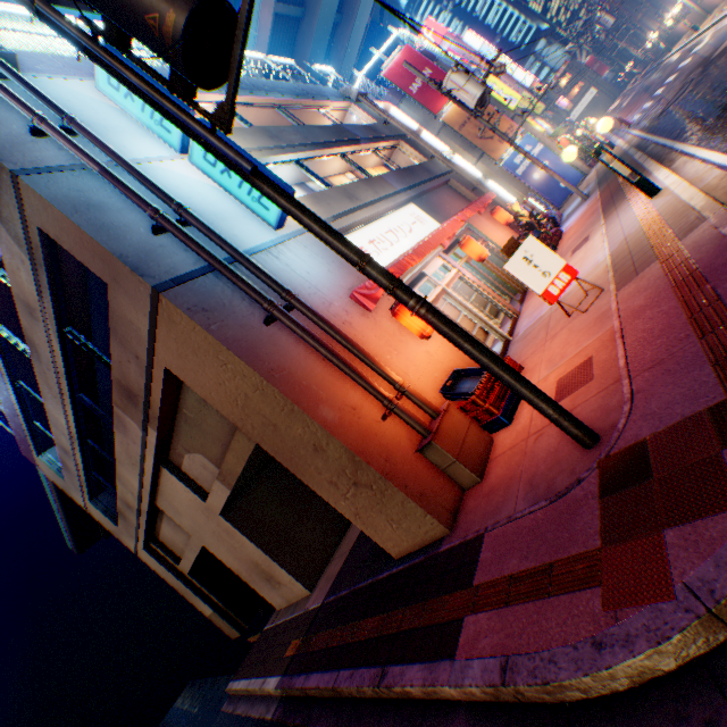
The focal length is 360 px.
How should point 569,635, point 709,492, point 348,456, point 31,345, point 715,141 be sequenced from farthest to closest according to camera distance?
1. point 31,345
2. point 715,141
3. point 348,456
4. point 569,635
5. point 709,492

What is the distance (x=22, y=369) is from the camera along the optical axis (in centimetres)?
1181

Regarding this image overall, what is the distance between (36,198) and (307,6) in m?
33.4

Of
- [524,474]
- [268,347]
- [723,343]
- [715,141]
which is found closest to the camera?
[723,343]

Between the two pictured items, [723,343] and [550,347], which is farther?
[550,347]

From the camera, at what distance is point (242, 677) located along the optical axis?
387 inches

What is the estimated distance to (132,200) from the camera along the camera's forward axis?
6207mm

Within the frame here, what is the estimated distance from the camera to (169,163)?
308 inches

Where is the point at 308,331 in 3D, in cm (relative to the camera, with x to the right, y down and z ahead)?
(-91, -53, 600)

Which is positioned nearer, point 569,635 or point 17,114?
point 569,635

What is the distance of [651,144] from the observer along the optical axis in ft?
42.8

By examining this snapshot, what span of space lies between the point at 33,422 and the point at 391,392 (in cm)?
1493

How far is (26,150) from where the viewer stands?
618cm

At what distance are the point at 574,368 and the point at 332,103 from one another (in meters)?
16.4

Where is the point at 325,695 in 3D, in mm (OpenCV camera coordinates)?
(-581, 5070, 5547)

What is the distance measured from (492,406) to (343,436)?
103 inches

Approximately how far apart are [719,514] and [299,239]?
7.95 metres

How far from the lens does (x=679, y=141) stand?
1012 centimetres

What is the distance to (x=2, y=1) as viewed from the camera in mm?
16328

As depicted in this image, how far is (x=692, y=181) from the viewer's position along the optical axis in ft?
23.7

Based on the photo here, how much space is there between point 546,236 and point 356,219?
33.0 feet

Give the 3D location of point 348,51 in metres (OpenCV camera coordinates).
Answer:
(-1.41, -28.66, 33.41)
